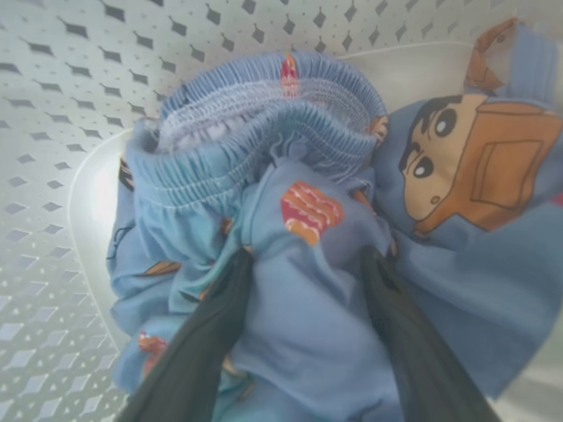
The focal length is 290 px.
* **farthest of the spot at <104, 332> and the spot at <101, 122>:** The spot at <104, 332>.
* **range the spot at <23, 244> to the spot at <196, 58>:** 13.5cm.
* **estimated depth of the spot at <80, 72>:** 12.5cm.
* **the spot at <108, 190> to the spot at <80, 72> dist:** 8.6cm.
